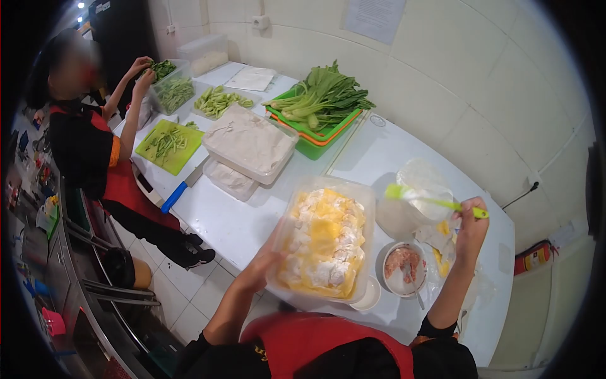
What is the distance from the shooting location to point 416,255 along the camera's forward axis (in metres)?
0.47

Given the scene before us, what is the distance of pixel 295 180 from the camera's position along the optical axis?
594 mm

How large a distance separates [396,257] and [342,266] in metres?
0.22

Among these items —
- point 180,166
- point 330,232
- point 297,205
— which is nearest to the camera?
point 330,232

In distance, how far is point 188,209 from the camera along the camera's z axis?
1.720ft

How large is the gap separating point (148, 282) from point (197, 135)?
1.39 m

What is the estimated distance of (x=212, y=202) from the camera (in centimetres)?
54.9

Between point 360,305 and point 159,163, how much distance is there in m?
0.80

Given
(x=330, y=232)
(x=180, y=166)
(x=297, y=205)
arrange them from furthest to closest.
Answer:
(x=180, y=166), (x=297, y=205), (x=330, y=232)

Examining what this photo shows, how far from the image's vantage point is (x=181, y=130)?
0.65m

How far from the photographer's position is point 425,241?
1.720 ft

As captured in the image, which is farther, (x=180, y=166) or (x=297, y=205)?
(x=180, y=166)

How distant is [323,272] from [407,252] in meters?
0.29

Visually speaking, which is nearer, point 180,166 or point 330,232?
point 330,232

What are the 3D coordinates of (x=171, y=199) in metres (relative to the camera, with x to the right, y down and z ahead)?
(-0.422, 0.026, 0.513)

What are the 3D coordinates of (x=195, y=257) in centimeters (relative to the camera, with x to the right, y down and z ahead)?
(-81.8, 49.4, 122.3)

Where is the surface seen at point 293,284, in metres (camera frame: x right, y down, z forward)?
(-0.020, 0.160, 0.308)

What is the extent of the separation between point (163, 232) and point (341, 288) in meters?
1.50

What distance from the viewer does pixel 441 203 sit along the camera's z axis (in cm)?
26.1

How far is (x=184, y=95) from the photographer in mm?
728

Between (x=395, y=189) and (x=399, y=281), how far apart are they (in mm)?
299

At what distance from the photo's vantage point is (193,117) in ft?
2.31
